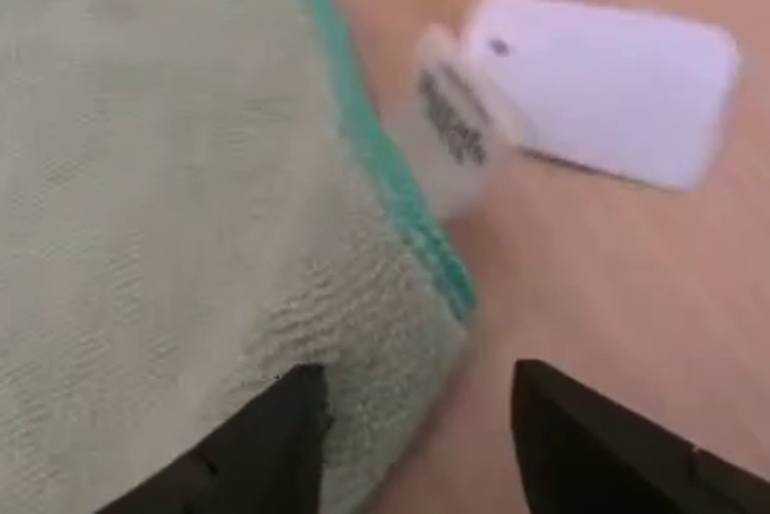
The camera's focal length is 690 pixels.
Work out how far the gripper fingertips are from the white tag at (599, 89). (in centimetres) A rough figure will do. 7
